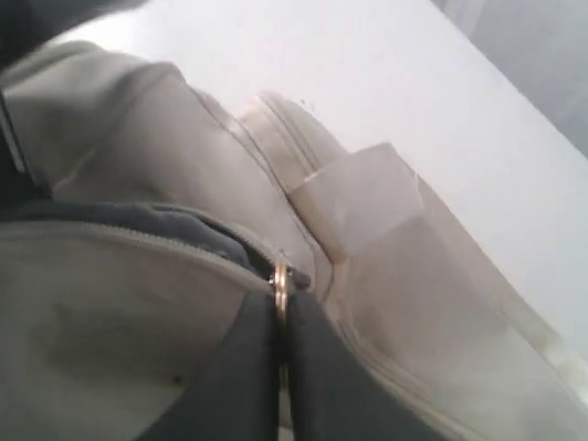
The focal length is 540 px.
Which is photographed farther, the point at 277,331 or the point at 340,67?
the point at 340,67

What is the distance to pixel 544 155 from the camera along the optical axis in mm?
545

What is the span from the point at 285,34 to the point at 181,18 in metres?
0.127

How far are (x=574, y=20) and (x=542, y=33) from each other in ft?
0.157

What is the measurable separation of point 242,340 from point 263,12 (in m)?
0.625

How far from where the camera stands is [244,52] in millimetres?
609

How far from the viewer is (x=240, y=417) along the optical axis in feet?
0.241

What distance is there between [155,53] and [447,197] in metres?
0.350

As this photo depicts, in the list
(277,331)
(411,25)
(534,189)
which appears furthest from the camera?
(411,25)

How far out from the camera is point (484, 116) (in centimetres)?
57.3

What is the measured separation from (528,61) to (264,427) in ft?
2.241

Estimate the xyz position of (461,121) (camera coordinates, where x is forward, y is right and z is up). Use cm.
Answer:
(56.6, 17.2, 10.3)

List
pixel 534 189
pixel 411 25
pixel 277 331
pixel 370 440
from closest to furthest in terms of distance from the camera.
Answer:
1. pixel 370 440
2. pixel 277 331
3. pixel 534 189
4. pixel 411 25

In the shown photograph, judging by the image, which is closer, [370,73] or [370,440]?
[370,440]

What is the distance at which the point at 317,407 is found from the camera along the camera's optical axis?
76 mm

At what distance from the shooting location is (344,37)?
0.637 m

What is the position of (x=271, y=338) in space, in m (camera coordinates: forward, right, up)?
(0.097, -0.004, -0.021)

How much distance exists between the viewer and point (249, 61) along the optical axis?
600 millimetres

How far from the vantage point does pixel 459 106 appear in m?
0.579

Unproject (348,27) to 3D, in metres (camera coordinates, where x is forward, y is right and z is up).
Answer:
(0.649, 0.066, 0.233)

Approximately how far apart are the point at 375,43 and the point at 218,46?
0.183 m

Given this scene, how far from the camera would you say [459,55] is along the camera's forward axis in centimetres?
62.9

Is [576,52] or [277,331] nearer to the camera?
[277,331]
